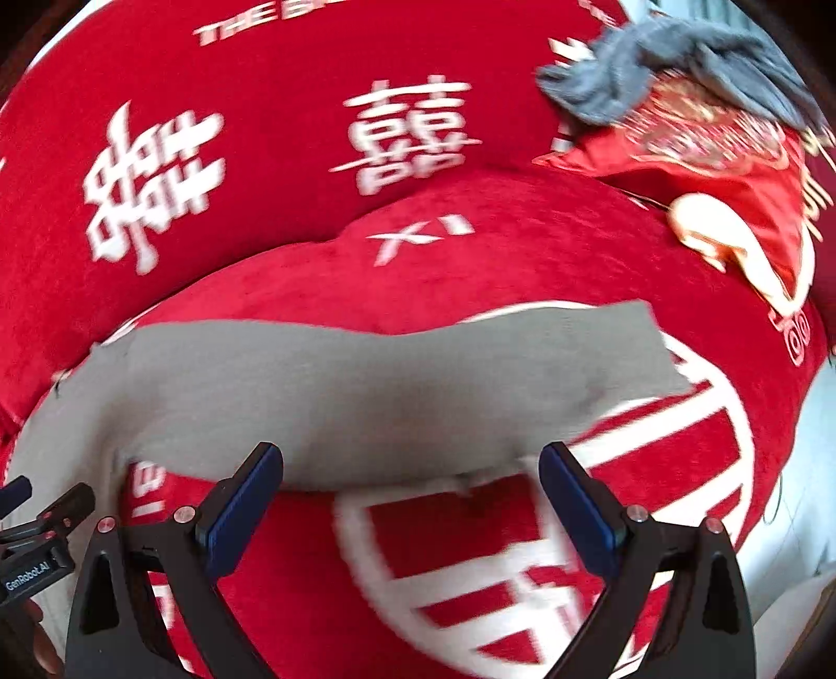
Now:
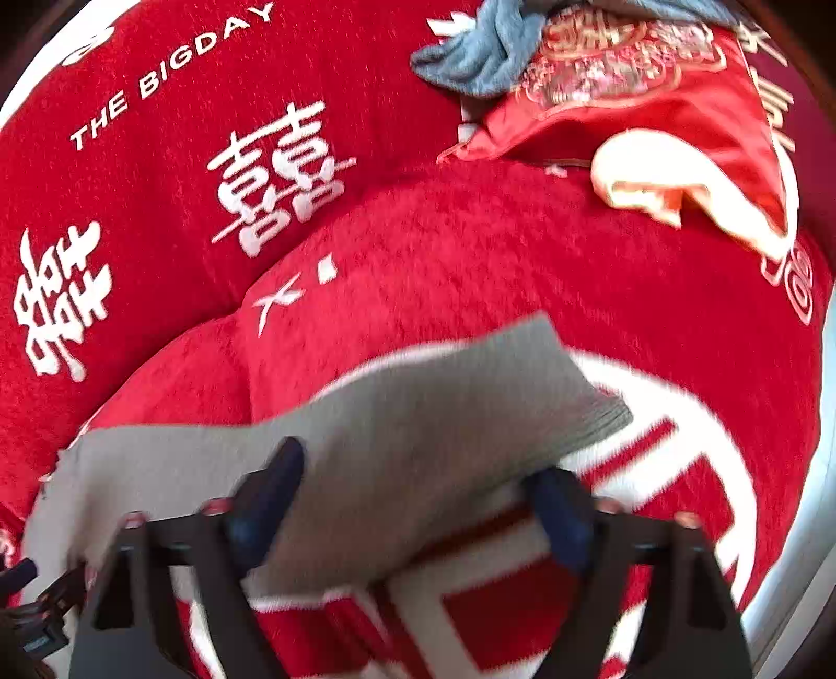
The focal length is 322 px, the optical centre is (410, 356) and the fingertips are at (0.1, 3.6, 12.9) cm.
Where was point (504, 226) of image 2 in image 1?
[605, 234]
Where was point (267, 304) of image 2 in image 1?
[393, 239]
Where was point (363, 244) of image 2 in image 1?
[491, 214]
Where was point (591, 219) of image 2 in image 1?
[666, 247]
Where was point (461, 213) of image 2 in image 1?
[570, 214]
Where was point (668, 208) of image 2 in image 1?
[717, 257]
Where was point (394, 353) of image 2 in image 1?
[542, 302]
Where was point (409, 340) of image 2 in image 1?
[551, 296]
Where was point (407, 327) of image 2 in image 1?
[547, 286]
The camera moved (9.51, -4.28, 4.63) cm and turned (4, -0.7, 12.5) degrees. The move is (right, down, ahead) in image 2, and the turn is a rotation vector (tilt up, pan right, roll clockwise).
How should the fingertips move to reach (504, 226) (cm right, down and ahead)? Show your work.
Same point in image 1: (605, 234)
Lens distortion: too large to triangulate
Depth ≈ 20.6 cm
Right of the camera ≈ 6.6 cm
Down from the camera ≈ -9.1 cm
Offset = (right, down, depth) - fingertips = (6.6, -9.1, 20.6) - (0.1, 3.6, 12.9) = (6.5, -12.7, 7.7) cm
Between the fingers? no
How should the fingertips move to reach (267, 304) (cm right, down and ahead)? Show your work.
Same point in image 1: (393, 239)
Lens distortion: too large to triangulate
Depth ≈ 28.2 cm
Right of the camera ≈ -13.6 cm
Down from the camera ≈ -5.0 cm
Offset = (right, down, depth) - fingertips = (-13.6, -5.0, 28.2) - (0.1, 3.6, 12.9) = (-13.7, -8.6, 15.3) cm
Between the fingers? no
